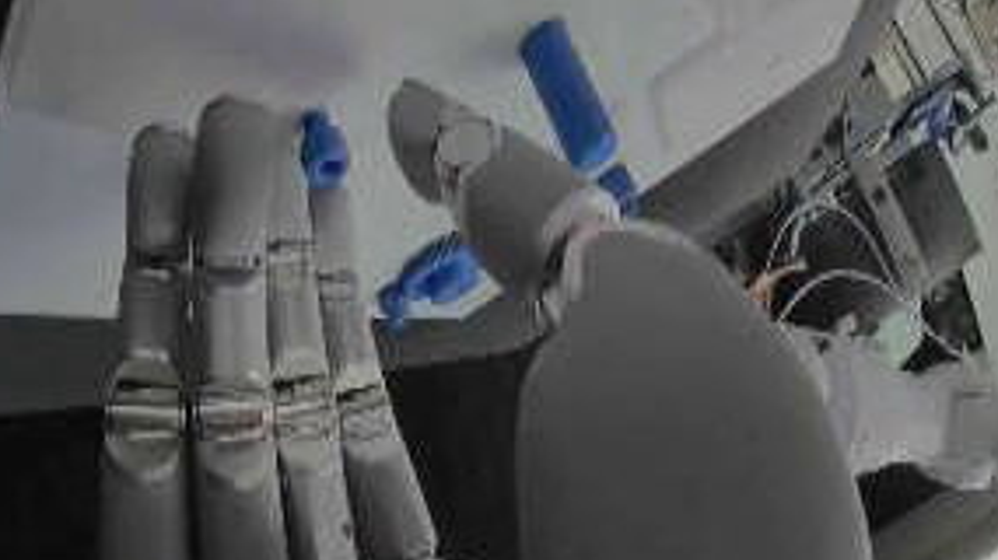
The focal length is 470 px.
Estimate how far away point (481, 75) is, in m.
0.159
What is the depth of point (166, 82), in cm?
10.2
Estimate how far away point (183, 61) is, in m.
0.101
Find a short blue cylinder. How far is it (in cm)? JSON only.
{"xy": [579, 117], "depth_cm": 12.8}
